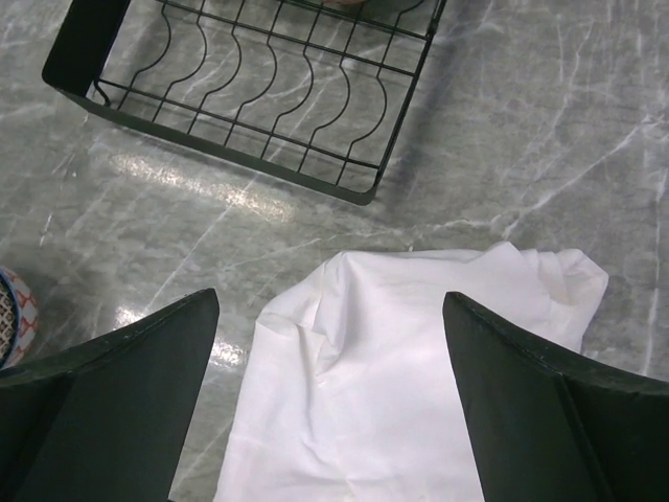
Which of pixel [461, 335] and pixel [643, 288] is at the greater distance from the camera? Probably pixel [643, 288].
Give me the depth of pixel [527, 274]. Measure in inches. Pixel [527, 274] sits about 12.6 inches away.
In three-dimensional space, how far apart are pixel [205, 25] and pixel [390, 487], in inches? Best guess: 18.0 inches.
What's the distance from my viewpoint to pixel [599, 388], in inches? Around 2.4 inches.
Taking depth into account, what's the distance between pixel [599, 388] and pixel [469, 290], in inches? Best guess: 10.6 inches.
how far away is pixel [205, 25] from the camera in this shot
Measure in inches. Approximately 15.7 inches.
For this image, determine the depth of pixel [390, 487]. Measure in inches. Looks like 13.3 inches.
